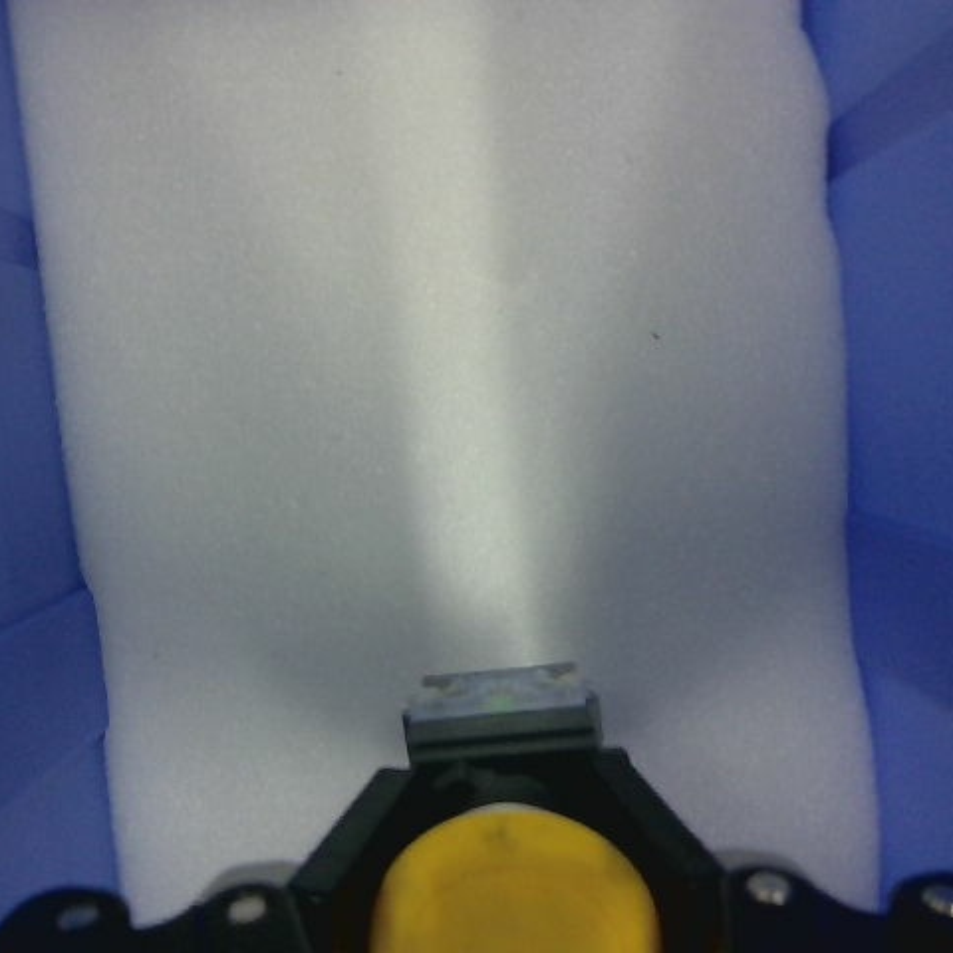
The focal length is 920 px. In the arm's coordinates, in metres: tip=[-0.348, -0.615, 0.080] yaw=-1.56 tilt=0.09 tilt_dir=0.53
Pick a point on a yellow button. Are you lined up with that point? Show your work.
Yellow button: pixel (495, 882)
Going straight down, the gripper lands at: (500, 815)
Gap right in the picture ≈ -0.002 m
Gap up in the picture ≈ 0.006 m, after correcting for the viewing angle (in raw pixels, the point is below the landing spot)
Picture right, in the arm's axes = (cos(yaw), sin(yaw)) = (cos(-1.56), sin(-1.56)) = (0.011, -1.000)
Picture up, in the arm's axes = (-sin(yaw), cos(yaw)) = (1.000, 0.011)
Move = gap right · picture right + gap up · picture up = -0.002 · (0.011, -1.000) + 0.006 · (1.000, 0.011) = (0.006, 0.002) m
New position = tip + move = (-0.348, -0.615) + (0.006, 0.002) = (-0.342, -0.613) m
Length of the move = √(0.006² + 0.002²) = 0.006 m
Lined up (within 0.02 m)? 0.006 < 0.02, so yes
